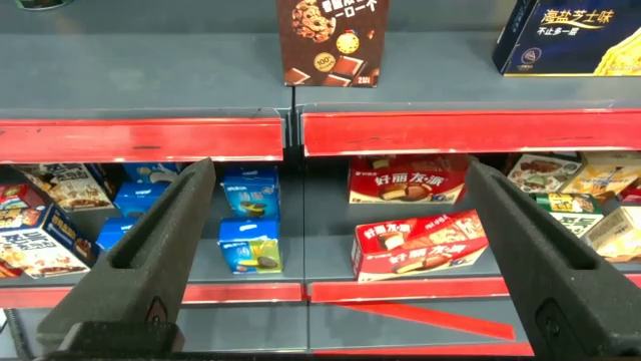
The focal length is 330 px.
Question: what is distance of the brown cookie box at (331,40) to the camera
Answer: Depth: 28.7 centimetres.

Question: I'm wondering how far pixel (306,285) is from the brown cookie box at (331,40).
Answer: I get 45.5 centimetres.

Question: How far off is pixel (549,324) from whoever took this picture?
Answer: It's roughly 7.9 centimetres from the lens.

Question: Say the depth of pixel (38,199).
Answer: About 62.2 centimetres.

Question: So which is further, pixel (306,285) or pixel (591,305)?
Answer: My answer is pixel (306,285).

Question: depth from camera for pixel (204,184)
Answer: Around 11.2 centimetres.

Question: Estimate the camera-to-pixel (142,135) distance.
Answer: Roughly 30.2 centimetres.

